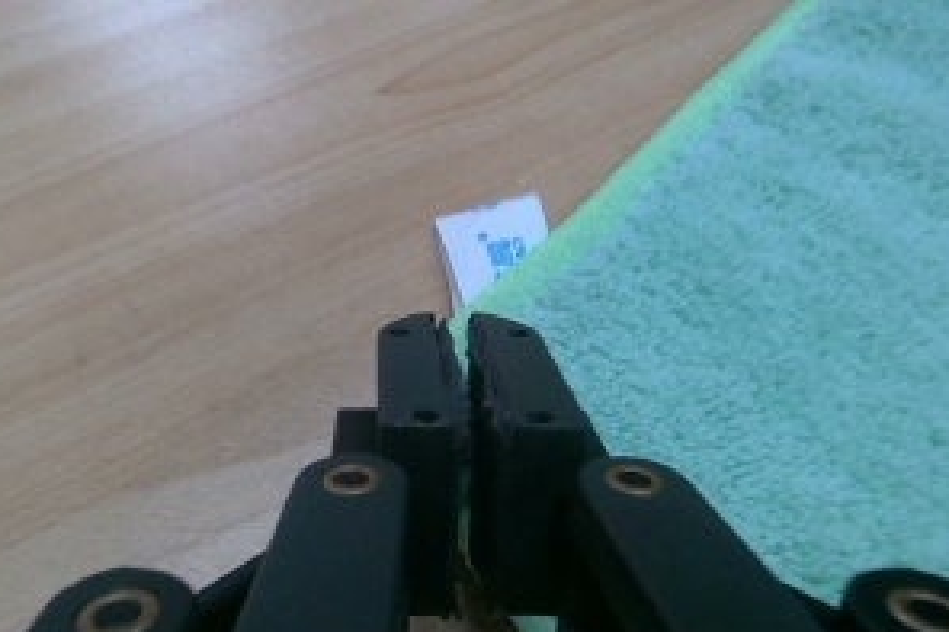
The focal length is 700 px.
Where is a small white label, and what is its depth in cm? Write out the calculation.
Pixel: (488, 232)
Endpoints: (446, 264), (542, 239)
Apparent span = √((542 - 446)² + (264 - 239)²) = 99 px
True span ≈ 1.8 cm
Distance = focal length · true span / apparent span = 700 · 1.8 / 99 = 12.7 cm
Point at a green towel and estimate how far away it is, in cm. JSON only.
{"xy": [799, 299], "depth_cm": 11.8}
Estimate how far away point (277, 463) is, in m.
0.11
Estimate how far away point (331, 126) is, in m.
0.15
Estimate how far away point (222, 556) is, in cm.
10.5
